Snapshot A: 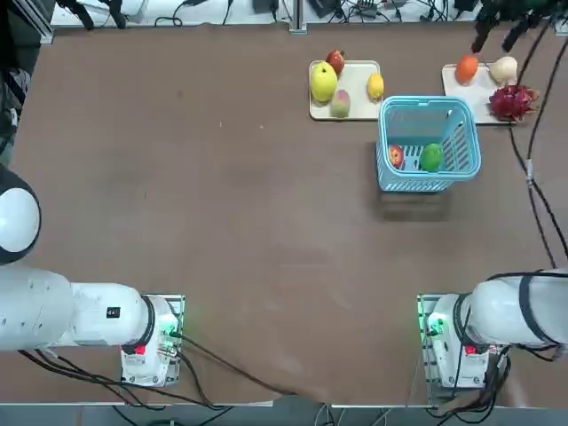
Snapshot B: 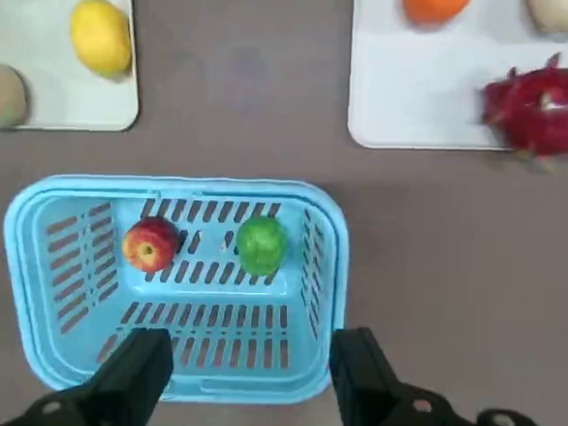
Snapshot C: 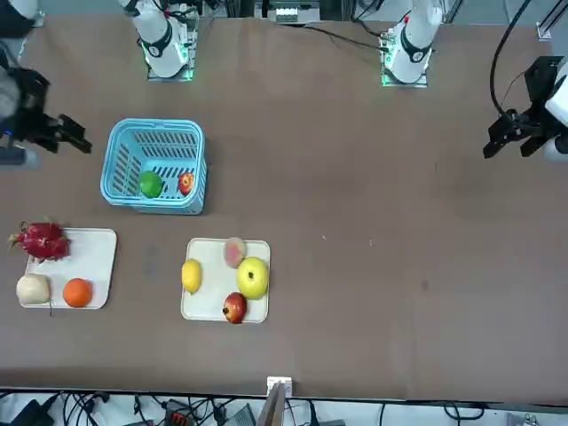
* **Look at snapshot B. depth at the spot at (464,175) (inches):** 20.0
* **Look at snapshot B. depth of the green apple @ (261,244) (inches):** 18.1
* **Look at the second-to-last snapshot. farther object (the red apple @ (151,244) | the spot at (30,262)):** red apple @ (151,244)
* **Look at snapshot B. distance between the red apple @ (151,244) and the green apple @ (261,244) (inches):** 5.5
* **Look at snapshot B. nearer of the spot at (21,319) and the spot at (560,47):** spot at (21,319)
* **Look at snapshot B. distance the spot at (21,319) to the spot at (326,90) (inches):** 16.9
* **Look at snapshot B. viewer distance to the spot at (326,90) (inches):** 18.9
